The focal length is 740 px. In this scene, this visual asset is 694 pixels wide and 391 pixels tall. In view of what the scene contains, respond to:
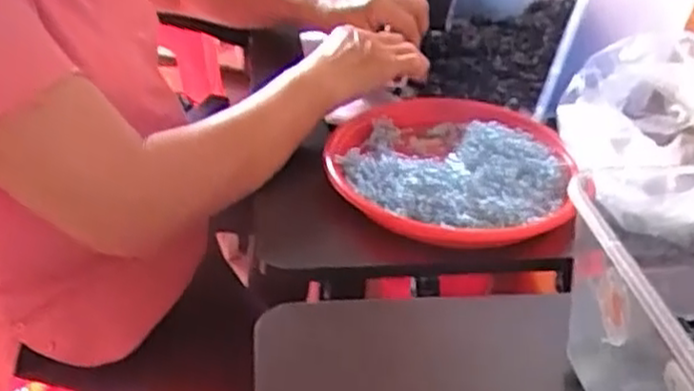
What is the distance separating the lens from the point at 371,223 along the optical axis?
0.646 metres

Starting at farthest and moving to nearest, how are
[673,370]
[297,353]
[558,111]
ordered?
[558,111], [297,353], [673,370]

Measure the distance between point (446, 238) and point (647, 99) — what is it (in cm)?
33.7

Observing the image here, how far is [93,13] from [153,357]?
0.353 meters

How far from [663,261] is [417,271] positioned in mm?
209

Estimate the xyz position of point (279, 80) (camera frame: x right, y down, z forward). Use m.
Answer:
(-0.070, -0.119, 0.769)

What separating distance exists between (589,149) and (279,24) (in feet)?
1.625

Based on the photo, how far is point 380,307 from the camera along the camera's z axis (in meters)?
0.558

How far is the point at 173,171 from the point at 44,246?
0.518 ft

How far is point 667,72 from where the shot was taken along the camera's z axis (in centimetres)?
77.2

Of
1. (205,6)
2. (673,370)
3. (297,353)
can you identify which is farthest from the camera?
(205,6)

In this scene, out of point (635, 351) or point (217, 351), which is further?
point (217, 351)

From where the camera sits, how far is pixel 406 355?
0.542m

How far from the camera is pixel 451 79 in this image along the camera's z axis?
868mm

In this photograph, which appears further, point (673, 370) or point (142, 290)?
point (142, 290)

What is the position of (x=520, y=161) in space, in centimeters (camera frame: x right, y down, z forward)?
(16.7, -3.3, 71.2)

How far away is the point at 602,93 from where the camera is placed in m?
0.801

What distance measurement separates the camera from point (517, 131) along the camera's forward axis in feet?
2.506

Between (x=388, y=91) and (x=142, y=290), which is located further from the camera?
(x=388, y=91)

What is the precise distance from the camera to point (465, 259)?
622mm

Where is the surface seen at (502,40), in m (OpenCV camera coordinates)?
(0.216, -0.215, 1.025)

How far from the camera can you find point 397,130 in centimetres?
77.7

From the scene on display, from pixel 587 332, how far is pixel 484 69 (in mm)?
462
